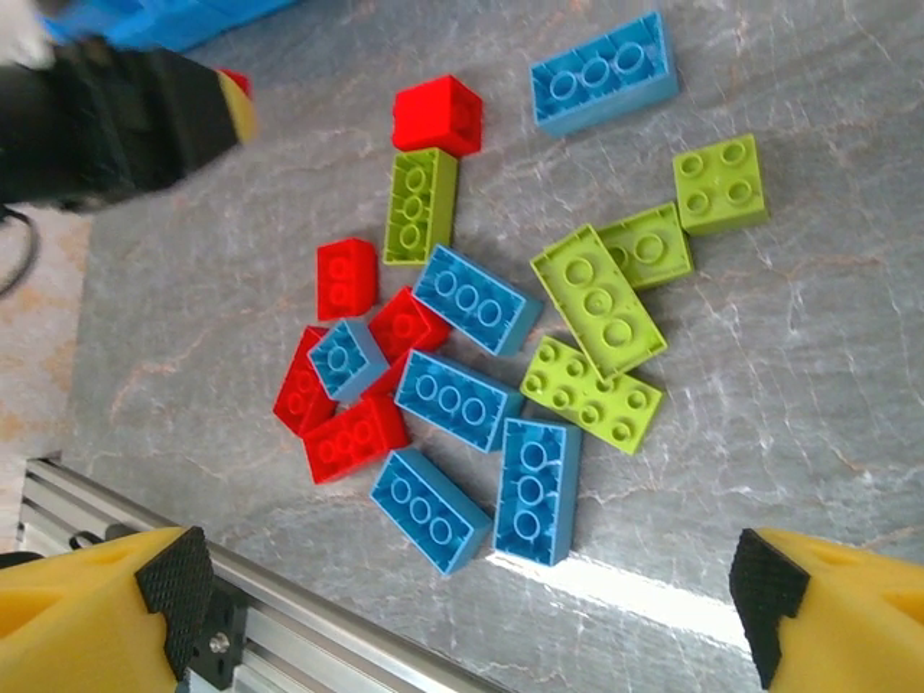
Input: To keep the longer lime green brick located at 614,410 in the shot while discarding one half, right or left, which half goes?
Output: Left.
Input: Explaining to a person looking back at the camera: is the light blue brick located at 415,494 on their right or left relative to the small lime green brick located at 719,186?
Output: Right.
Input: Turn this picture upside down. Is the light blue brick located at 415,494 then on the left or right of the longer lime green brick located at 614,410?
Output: Right.
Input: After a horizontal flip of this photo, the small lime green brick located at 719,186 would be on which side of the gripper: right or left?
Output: Left.
